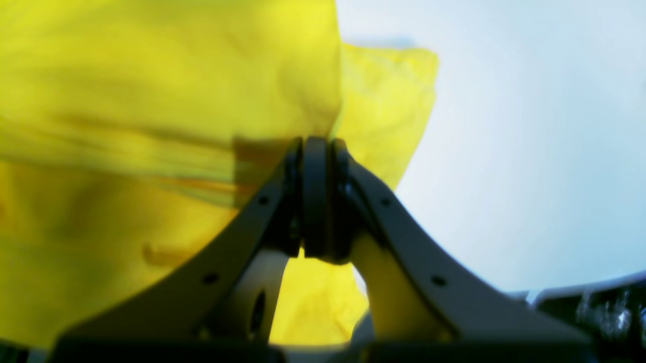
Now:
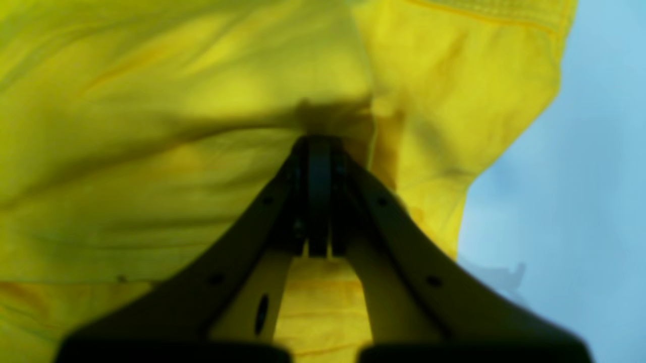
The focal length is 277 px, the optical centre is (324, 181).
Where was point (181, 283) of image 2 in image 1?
on the gripper
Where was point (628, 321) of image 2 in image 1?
[483, 174]
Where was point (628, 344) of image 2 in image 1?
[484, 194]
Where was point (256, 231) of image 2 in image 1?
on the gripper
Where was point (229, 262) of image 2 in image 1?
on the gripper
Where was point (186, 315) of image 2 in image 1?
on the gripper
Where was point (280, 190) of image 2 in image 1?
on the gripper
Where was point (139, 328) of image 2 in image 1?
on the gripper
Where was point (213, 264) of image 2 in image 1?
on the gripper
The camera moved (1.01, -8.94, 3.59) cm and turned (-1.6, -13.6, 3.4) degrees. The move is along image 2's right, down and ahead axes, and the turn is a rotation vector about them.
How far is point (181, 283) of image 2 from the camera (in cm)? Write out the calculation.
Match in image 1: it moves with the camera, so can't triangulate
Estimated depth ≈ 5.7 cm
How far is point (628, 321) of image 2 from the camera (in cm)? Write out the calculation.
Match in image 1: (483, 174)
Lens distortion: too large to triangulate
Estimated depth ≈ 13.6 cm
